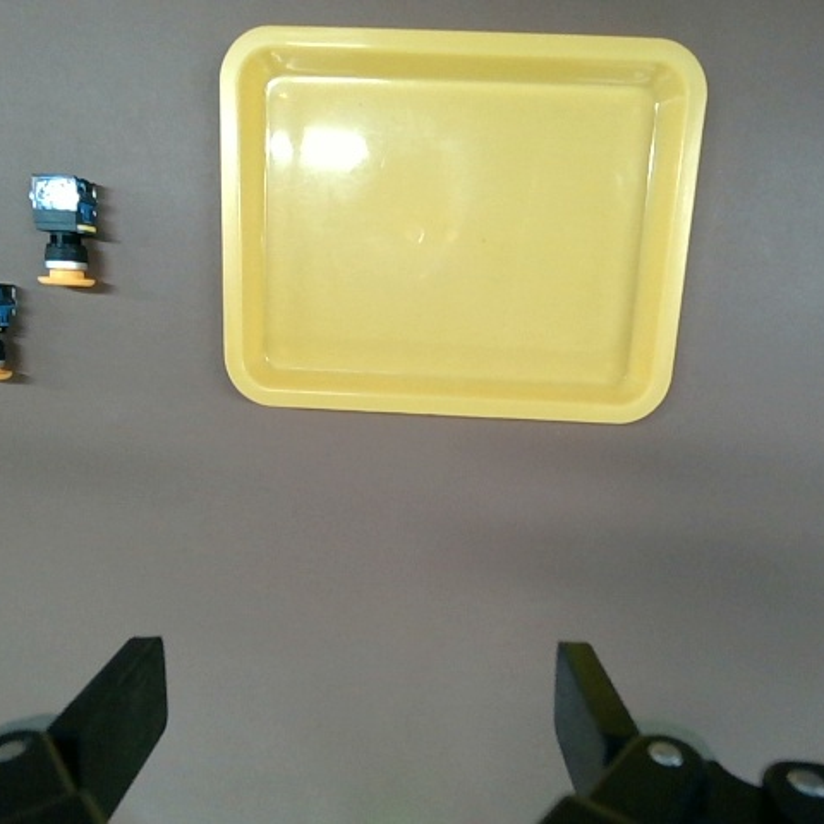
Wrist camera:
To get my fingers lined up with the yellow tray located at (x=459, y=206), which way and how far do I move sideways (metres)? Right by 0.050 m
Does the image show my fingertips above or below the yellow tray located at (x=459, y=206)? Below
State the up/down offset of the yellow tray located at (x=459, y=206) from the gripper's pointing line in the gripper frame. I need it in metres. Up by 0.175 m
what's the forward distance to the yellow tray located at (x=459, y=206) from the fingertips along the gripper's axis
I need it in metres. 0.351 m
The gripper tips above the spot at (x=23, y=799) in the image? Yes
